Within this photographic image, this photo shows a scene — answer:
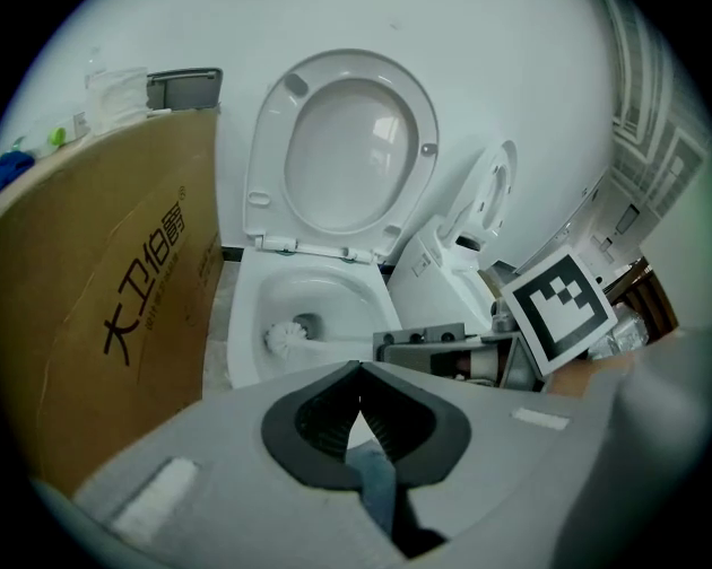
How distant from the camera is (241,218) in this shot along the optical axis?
58.1 centimetres

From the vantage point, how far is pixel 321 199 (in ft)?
1.04

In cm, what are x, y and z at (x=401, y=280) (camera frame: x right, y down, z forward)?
(23.7, -2.0, 86.6)

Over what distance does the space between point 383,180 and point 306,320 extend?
46.6 centimetres

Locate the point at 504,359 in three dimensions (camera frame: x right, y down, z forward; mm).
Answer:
(104, 53, 92)

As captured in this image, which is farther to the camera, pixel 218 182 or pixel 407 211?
pixel 218 182

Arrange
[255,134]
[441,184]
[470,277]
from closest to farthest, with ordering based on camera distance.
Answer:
1. [255,134]
2. [441,184]
3. [470,277]

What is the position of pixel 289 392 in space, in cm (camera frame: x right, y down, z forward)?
(-2.9, 4.8, 6.5)

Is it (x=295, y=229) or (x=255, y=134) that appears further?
(x=295, y=229)

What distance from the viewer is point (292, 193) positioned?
28.4 cm

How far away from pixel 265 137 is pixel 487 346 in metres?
0.37

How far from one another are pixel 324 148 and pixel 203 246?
20.09 inches

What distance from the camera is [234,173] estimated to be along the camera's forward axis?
1.450ft

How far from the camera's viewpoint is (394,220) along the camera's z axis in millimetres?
383

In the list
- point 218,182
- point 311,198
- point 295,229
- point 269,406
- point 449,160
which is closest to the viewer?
point 269,406

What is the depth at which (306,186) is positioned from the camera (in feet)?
0.94

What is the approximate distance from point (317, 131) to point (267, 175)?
0.11 metres

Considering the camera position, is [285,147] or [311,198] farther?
[311,198]

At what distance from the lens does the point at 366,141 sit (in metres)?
0.26

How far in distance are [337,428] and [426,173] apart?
1.402 ft

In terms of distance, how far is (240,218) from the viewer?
1.904 feet

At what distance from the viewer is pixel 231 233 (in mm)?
613

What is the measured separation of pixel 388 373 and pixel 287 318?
1.395ft
